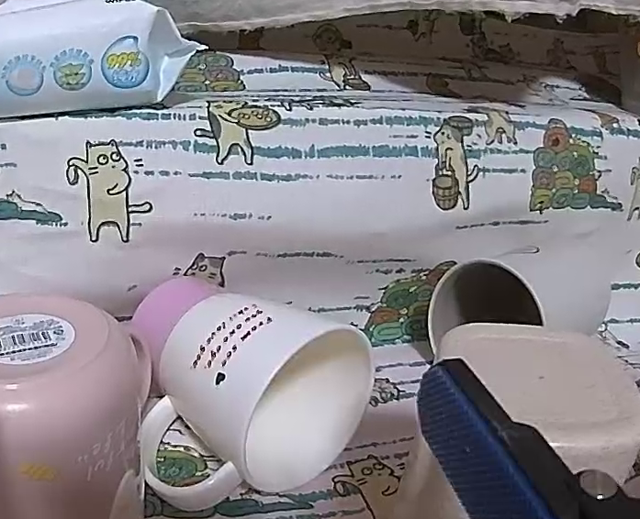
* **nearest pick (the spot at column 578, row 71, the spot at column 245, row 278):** spot at column 245, row 278
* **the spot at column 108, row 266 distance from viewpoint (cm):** 27.4
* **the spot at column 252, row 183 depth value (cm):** 28.8
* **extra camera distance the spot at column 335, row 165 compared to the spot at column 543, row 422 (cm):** 16.6
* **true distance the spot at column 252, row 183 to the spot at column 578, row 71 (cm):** 40.3
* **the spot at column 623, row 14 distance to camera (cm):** 38.5
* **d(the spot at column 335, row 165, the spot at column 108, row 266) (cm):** 13.2
